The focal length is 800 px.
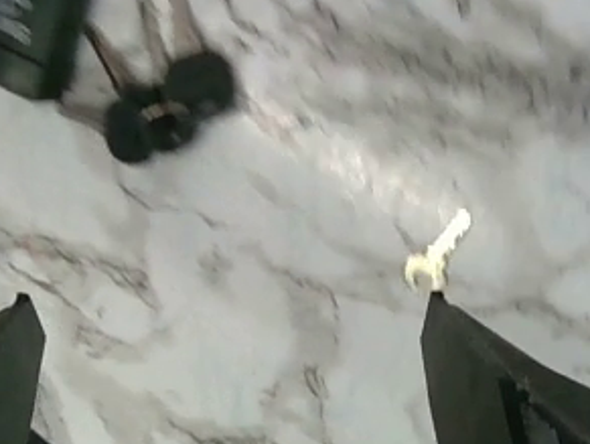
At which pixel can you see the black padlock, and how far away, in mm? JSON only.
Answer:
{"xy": [25, 3], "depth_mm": 313}

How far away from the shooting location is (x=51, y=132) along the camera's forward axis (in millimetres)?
354

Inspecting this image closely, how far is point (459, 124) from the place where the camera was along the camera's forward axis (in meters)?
0.267

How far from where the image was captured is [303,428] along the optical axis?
32.2 cm

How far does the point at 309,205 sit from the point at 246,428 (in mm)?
103

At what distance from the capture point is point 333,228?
297 mm

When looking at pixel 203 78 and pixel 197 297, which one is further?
pixel 197 297

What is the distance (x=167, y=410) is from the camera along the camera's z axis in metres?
0.355

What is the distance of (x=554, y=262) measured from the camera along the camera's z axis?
26.2cm

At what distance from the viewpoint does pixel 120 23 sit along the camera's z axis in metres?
0.324

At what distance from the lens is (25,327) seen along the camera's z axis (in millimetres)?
139

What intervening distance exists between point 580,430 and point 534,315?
0.618 feet

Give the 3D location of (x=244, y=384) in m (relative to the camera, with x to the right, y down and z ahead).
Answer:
(-0.021, 0.067, 0.331)

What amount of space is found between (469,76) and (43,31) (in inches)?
6.61

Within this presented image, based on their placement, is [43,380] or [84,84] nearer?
[84,84]

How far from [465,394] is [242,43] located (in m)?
0.206

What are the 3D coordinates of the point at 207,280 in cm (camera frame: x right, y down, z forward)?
(-3.6, 2.4, 32.9)

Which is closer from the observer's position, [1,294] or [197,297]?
[197,297]
